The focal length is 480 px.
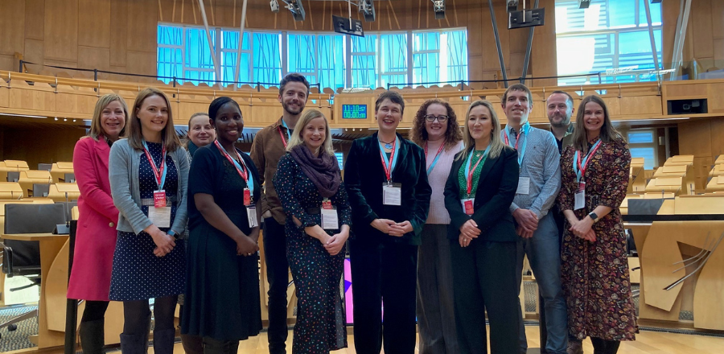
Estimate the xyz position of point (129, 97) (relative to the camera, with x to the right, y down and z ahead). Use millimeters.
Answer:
(-4761, -1620, 9773)

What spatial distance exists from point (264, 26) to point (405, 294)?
41.3 ft

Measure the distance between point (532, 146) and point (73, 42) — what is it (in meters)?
13.1

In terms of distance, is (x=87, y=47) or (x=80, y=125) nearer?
(x=80, y=125)

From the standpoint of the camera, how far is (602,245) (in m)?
2.34

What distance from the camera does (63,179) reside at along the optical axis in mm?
8188

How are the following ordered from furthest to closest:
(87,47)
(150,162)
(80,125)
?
1. (87,47)
2. (80,125)
3. (150,162)

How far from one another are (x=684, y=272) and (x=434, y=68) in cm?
1100

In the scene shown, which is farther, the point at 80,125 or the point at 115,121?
the point at 80,125

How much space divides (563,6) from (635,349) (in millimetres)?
12322

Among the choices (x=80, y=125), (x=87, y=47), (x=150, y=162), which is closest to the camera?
(x=150, y=162)

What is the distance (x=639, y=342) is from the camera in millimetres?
3043

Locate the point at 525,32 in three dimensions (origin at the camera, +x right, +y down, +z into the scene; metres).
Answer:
(4.49, -3.96, 13.12)

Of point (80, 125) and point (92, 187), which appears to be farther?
point (80, 125)

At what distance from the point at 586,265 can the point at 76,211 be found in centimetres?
366

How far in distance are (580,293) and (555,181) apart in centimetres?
57

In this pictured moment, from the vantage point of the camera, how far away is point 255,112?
10250mm

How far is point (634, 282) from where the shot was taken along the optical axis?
15.7 feet

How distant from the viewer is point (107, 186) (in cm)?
213

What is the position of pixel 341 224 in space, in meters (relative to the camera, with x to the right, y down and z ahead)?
(-0.09, 0.21, 2.15)

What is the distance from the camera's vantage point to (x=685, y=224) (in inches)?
131

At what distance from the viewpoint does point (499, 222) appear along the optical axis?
2.19m

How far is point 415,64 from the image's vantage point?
45.3 feet
